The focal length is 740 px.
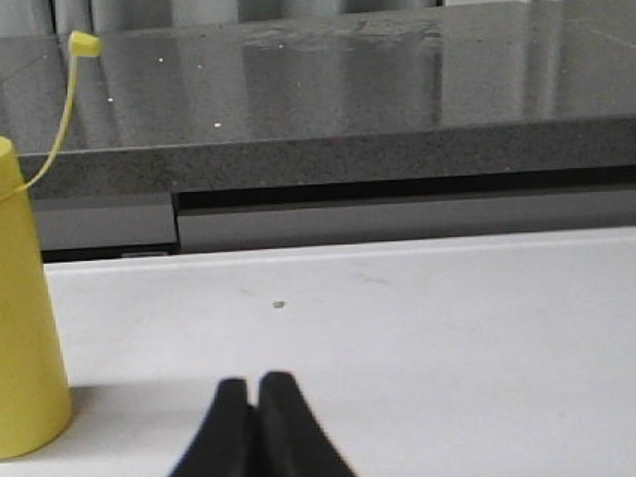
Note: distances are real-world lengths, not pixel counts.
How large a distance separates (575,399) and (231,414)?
365 mm

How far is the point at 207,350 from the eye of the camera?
0.478m

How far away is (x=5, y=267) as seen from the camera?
0.346 metres

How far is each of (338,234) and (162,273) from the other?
0.149 m

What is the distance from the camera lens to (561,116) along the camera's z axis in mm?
586

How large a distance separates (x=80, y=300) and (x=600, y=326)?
0.360 metres

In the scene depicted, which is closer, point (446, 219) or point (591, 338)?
point (591, 338)

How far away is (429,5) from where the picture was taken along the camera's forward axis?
1148mm

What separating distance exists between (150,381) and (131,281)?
5.47 inches

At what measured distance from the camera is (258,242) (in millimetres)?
618

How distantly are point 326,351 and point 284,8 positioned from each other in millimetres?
834

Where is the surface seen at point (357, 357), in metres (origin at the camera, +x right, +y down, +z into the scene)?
(0.025, 0.074, 0.466)

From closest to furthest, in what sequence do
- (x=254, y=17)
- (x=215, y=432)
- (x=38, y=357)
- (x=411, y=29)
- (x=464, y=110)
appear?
(x=215, y=432) < (x=38, y=357) < (x=464, y=110) < (x=411, y=29) < (x=254, y=17)

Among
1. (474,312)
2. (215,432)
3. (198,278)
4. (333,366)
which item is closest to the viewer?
(215,432)

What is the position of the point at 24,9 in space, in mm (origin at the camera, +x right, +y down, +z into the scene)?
(-446, -349, 1095)

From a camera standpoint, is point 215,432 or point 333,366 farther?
point 333,366

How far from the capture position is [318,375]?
45.1 cm

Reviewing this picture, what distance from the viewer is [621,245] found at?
1.945 ft

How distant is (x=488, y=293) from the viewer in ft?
1.749

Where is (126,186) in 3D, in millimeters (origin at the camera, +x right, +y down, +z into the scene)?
(-152, -41, 575)

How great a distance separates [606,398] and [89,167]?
0.393m

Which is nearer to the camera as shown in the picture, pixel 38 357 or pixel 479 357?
pixel 38 357

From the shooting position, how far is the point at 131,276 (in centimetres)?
57.4
